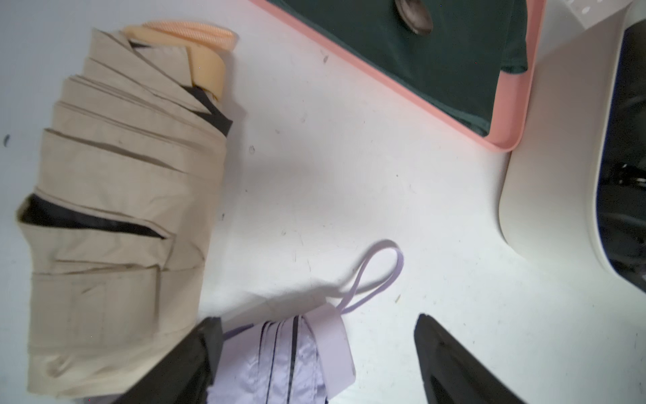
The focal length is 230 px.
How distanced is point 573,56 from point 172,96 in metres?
0.348

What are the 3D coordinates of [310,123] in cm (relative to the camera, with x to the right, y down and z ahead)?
(-0.7, -5.4, 17.7)

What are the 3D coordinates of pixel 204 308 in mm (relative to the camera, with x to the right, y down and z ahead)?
(-75, 68, 149)

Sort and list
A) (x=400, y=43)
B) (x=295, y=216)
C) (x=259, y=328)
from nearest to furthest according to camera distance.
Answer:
(x=259, y=328) < (x=295, y=216) < (x=400, y=43)

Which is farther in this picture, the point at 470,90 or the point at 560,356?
the point at 560,356

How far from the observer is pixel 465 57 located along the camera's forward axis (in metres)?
0.221

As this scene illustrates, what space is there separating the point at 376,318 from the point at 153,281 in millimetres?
164

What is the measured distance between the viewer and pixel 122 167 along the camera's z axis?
0.098 meters

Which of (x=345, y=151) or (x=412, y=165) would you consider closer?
(x=345, y=151)

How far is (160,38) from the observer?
122mm

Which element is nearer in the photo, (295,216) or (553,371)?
(295,216)

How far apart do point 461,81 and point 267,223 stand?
22.0cm

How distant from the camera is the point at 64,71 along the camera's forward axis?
0.422 ft

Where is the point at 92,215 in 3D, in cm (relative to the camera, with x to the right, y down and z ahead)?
(-9.6, 0.7, 9.6)

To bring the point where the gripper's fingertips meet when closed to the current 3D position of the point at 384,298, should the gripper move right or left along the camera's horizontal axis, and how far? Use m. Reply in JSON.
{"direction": "right", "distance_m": 0.056}

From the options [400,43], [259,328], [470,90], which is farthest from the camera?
[470,90]

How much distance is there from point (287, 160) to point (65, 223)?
0.384 feet

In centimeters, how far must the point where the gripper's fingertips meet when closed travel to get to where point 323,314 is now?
6.9

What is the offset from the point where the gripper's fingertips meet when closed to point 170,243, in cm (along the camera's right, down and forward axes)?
(-6.8, -3.1, 0.8)

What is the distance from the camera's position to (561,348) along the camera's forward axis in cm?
27.8

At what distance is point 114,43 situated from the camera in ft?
0.353

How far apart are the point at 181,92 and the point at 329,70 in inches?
4.47

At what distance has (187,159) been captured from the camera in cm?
11.0

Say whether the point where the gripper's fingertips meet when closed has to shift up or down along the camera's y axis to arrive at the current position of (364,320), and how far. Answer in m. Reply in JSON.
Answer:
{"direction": "down", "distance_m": 0.045}

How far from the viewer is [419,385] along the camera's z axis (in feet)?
0.671

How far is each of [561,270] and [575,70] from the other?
0.179 meters

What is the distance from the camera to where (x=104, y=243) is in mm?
95
